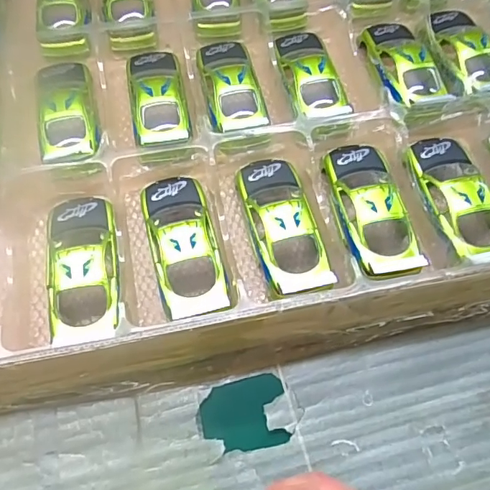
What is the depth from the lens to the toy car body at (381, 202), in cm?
37.6
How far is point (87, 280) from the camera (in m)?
0.34
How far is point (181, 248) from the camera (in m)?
0.35
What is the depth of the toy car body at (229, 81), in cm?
43.5
